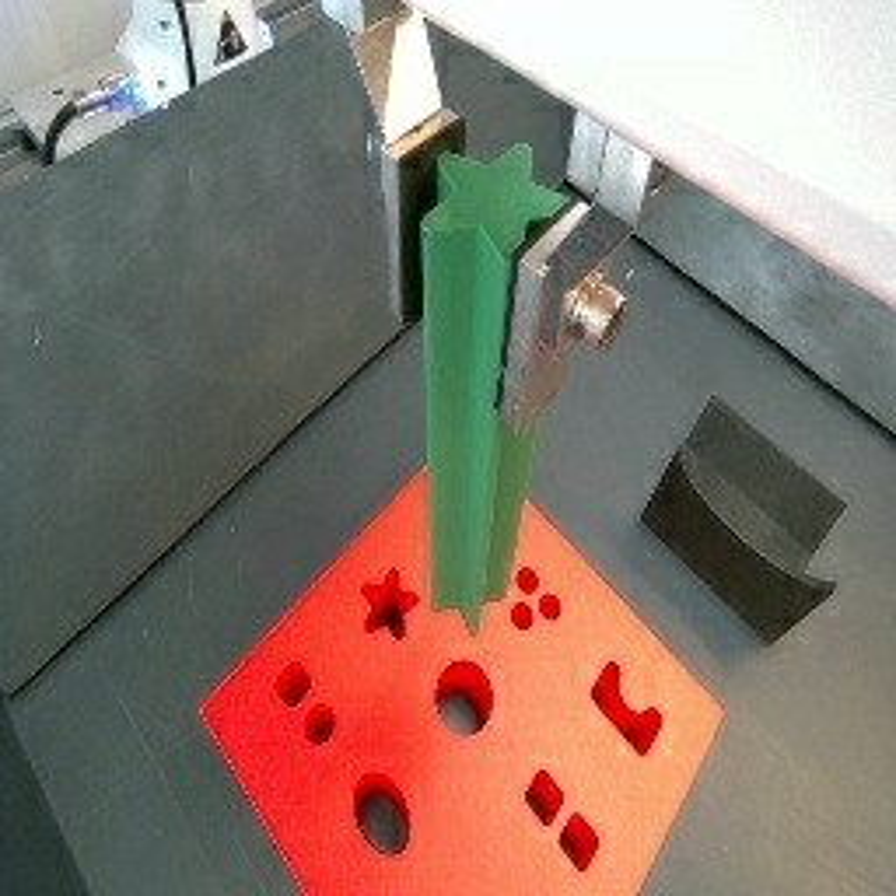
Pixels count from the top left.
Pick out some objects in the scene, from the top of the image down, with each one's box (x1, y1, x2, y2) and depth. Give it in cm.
- black curved block: [640, 399, 844, 640]; 46.0 cm
- red board with holes: [203, 472, 721, 896]; 32.2 cm

